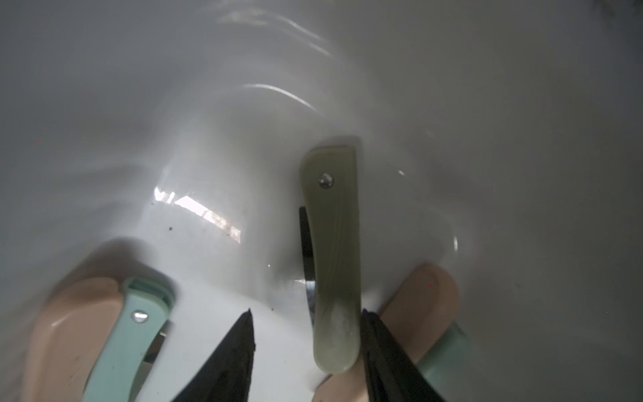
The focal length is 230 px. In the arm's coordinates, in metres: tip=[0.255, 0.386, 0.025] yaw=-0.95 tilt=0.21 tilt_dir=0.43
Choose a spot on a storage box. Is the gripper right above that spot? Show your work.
Storage box: pixel (271, 93)
Spot straight below the gripper: (314, 326)
Offset right in the image: about -0.014 m
Offset up in the image: about 0.085 m
Image right, in the arm's axes = (cos(yaw), sin(yaw)) = (cos(-0.95), sin(-0.95)) = (0.582, -0.813)
Image up, in the arm's axes = (-sin(yaw), cos(yaw)) = (0.813, 0.582)
Move = offset right * image right + offset up * image up = -0.014 * (0.582, -0.813) + 0.085 * (0.813, 0.582) = (0.061, 0.061) m
New position = tip + move = (0.255, 0.386) + (0.061, 0.061) = (0.316, 0.447) m
Length of the move = sqrt(0.061^2 + 0.061^2) = 0.086 m
Lined up (within 0.02 m)? 0.086 >= 0.02, so no
